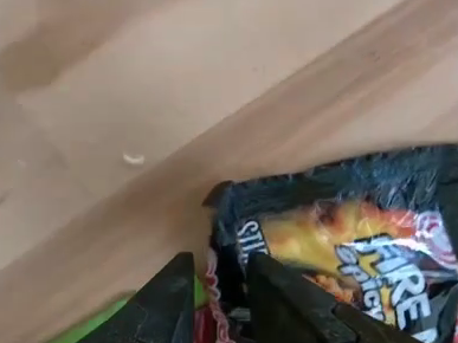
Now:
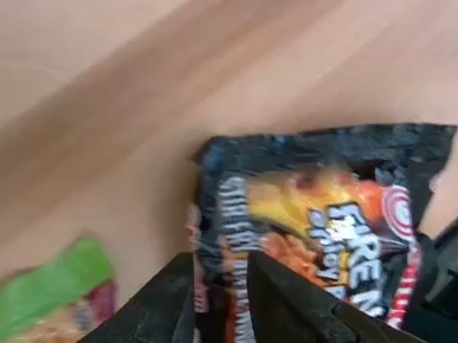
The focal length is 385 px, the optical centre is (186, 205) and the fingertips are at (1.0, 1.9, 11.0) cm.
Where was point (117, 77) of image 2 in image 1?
[240, 129]
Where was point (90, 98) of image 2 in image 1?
[217, 147]
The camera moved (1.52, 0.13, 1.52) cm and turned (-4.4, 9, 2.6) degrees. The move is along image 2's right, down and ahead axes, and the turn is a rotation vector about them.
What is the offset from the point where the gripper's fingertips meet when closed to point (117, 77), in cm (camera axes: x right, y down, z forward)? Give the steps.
Match in image 1: (240, 129)
Lens distortion: small
Without the rotation = (240, 129) rotated by (4.4, -9, -2.6) degrees = (175, 97)
Parallax in x = 175 - 117 = 58 px
Pixels from centre = 175 - 186 = -11 px
Depth = (focal length * move right - pixels from centre * move ahead) / parallax = (385 * 1.52 - (-11) * 1.52) / 58 = (585.2 - (-16.72)) / 58 = 601.92 / 58 = 10.4 cm
Right of the camera = (x - centre x) * depth / focal length = (117 - 186) * 10.4 / 385 = -1.9 cm
Down from the camera = (y - centre y) * depth / focal length = (77 - 205) * 10.4 / 385 = -3.5 cm
From the fingertips = (right, down, depth) - fingertips = (-1.9, -3.5, 10.4) - (1.0, 1.9, 11.0) = (-2.9, -5.4, -0.6) cm
Would closing now pinch that exact spot? no
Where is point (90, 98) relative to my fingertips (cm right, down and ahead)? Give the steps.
Match in image 1: (217, 147)
Lens distortion: small
Without the rotation = (217, 147) rotated by (4.4, -9, -2.6) degrees = (153, 116)
Parallax in x = 153 - 90 = 63 px
Pixels from centre = 153 - 186 = -33 px
Depth = (focal length * move right - pixels from centre * move ahead) / parallax = (385 * 1.52 - (-33) * 1.52) / 63 = (585.2 - (-50.16)) / 63 = 635.36 / 63 = 10.1 cm
Right of the camera = (x - centre x) * depth / focal length = (90 - 186) * 10.1 / 385 = -2.5 cm
Down from the camera = (y - centre y) * depth / focal length = (98 - 205) * 10.1 / 385 = -2.8 cm
From the fingertips = (right, down, depth) - fingertips = (-2.5, -2.8, 10.1) - (1.0, 1.9, 11.0) = (-3.5, -4.7, -0.9) cm
Would closing now pinch that exact spot? no
